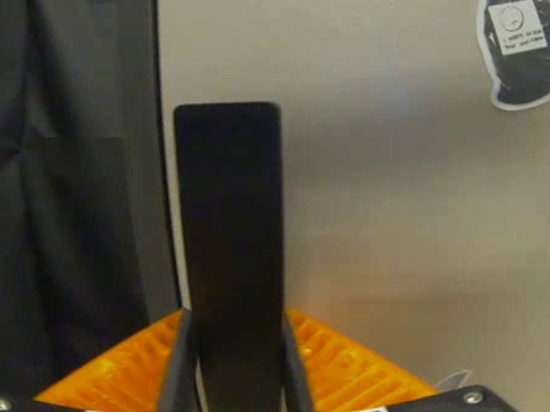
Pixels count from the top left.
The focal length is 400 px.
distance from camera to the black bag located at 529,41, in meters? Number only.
0.100

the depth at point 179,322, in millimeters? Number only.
127

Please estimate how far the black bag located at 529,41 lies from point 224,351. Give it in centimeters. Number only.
15.1

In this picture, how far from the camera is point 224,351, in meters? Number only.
0.125

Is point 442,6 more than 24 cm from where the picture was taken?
no

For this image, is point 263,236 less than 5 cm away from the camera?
no

